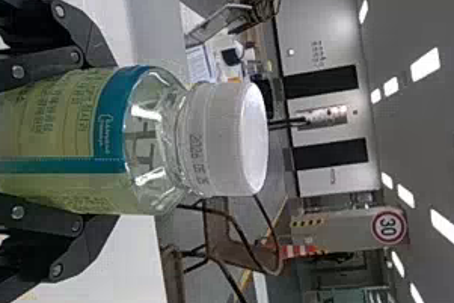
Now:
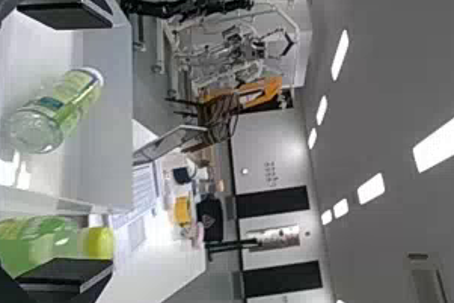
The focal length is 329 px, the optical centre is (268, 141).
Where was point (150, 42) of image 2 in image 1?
out of view
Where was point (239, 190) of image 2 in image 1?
[286, 72]
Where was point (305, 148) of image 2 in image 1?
[355, 24]
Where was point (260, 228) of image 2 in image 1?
[308, 108]
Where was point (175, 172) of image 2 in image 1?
[224, 54]
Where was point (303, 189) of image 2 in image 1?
[352, 68]
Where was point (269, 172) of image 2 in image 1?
[316, 52]
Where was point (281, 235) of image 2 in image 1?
[328, 114]
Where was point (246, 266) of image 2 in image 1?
[295, 142]
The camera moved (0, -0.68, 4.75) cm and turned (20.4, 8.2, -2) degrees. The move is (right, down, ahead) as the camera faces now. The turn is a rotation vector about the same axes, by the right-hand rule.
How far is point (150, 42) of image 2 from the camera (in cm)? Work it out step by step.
Same point in image 1: out of view, so can't triangulate
Depth: about 367.7 cm
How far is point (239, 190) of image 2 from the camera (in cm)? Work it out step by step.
Same point in image 1: (286, 72)
Lens distortion: small
Without the rotation = (286, 72) rotated by (-20.4, -8.2, 2) degrees = (239, 190)
Parallax in x = 239 - 239 = 0 px, too small to triangulate
Depth: about 661.2 cm
